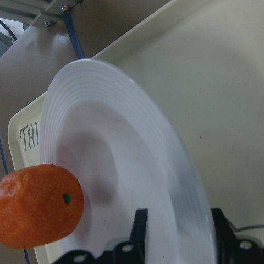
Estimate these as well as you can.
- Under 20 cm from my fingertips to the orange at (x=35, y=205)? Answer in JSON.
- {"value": true}
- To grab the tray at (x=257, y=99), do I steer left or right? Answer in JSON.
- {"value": "right"}
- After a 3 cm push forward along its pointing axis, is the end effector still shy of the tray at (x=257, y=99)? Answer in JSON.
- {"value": false}
